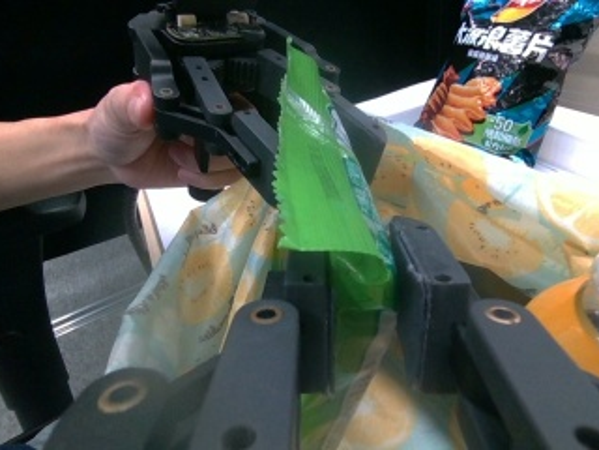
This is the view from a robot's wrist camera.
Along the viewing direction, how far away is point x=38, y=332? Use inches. It's 18.9 in away.
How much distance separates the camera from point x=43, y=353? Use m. I'd say 0.494 m.
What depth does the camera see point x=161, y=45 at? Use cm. Estimated at 18.8 cm.
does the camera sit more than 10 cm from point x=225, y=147 Yes.
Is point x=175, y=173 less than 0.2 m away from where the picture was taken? No.
